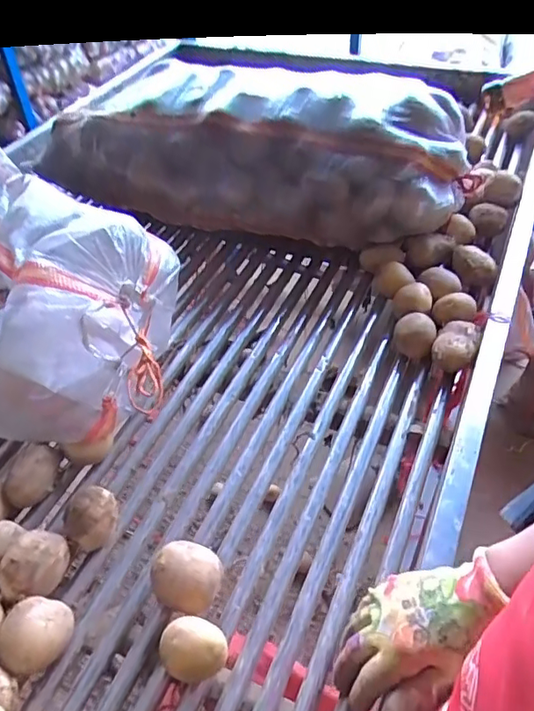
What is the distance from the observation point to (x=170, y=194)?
862 millimetres

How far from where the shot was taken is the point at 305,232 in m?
0.849

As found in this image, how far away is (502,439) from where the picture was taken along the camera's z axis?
162.1cm

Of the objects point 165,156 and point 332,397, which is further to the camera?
point 165,156

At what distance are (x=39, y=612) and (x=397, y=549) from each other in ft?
1.124

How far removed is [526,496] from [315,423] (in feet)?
0.877

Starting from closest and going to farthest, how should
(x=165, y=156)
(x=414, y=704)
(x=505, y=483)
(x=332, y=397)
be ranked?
(x=414, y=704) → (x=332, y=397) → (x=165, y=156) → (x=505, y=483)

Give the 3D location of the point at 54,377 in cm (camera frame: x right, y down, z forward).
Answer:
(-24.0, 2.5, 61.1)

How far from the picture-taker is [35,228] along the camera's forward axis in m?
0.725

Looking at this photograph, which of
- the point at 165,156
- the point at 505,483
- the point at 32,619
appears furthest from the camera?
the point at 505,483

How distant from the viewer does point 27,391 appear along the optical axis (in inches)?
24.35

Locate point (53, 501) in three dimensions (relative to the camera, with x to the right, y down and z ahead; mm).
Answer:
(-236, 161, 598)

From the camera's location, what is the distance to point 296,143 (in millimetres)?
775

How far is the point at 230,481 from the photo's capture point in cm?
59.5

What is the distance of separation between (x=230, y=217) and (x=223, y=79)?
0.251m

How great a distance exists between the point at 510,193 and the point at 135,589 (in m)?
0.771

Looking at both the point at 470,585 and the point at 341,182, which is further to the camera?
the point at 341,182

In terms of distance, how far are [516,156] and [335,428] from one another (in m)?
0.913

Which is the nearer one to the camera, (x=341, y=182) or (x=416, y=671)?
(x=416, y=671)

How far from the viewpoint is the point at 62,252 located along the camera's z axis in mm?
624

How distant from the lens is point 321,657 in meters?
0.481

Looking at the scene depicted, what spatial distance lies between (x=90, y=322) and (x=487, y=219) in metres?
0.635

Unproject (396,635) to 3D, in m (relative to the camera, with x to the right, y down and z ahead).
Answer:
(0.098, 0.212, 0.412)
